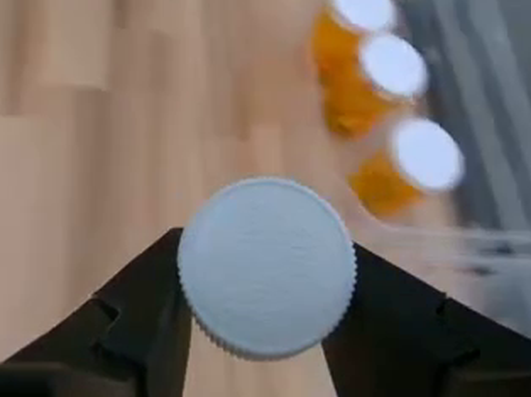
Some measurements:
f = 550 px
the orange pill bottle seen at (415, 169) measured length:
70 mm
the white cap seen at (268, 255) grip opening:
26 mm
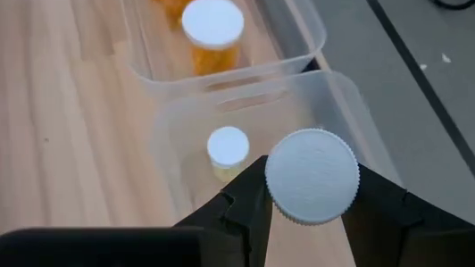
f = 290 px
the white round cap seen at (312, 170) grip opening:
26 mm
